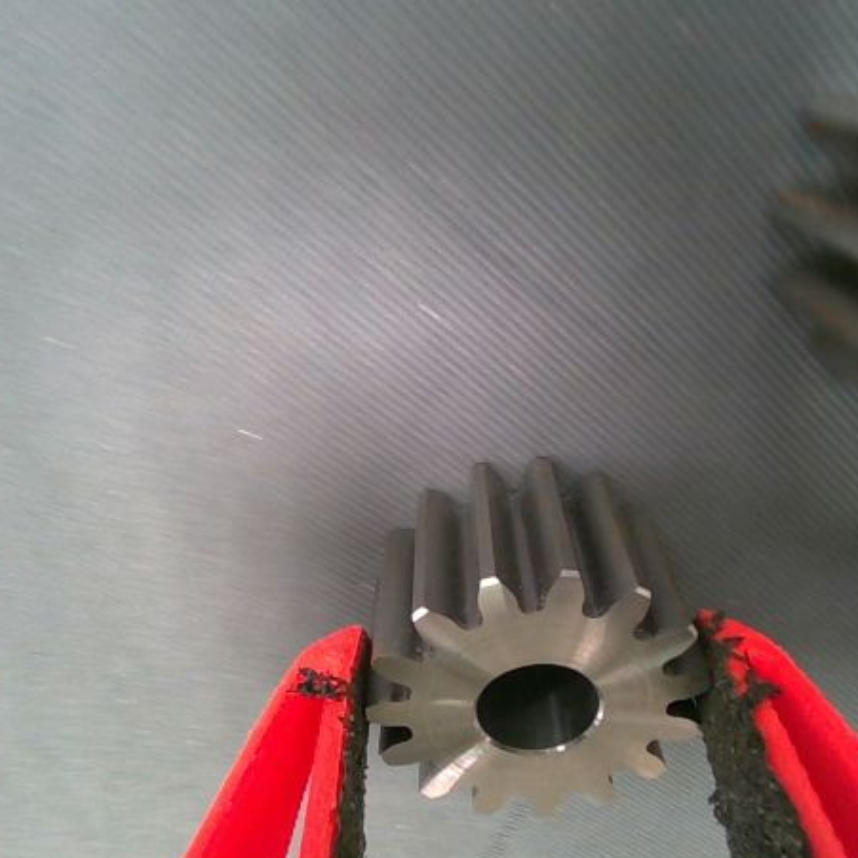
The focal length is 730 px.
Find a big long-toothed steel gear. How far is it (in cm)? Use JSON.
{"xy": [529, 638], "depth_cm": 8.0}
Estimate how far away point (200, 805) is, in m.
0.133
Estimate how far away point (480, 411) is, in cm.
9.8
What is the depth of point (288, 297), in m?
0.089
